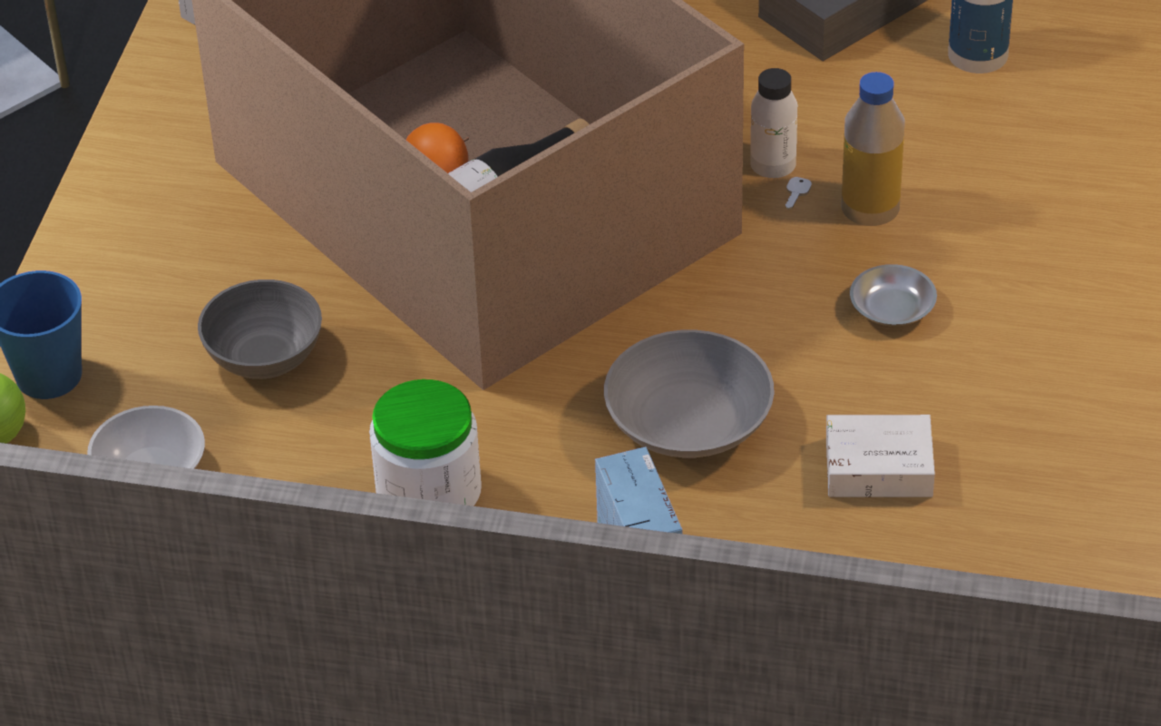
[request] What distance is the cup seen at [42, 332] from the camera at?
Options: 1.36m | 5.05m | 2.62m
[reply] 2.62m
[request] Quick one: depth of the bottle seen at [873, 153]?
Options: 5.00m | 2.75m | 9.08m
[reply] 2.75m
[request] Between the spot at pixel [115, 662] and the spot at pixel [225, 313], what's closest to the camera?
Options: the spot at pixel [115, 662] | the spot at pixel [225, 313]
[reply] the spot at pixel [115, 662]
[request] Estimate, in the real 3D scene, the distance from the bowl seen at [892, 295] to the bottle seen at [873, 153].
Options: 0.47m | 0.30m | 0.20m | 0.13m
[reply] 0.13m
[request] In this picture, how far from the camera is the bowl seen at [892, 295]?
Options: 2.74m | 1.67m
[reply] 2.74m
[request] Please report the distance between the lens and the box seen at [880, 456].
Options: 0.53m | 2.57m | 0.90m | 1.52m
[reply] 2.57m
